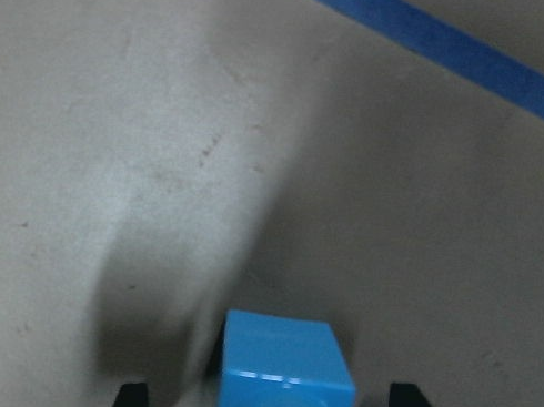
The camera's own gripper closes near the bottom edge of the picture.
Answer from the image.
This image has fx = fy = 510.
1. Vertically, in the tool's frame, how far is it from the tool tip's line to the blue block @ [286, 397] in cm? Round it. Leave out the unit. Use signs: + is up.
2
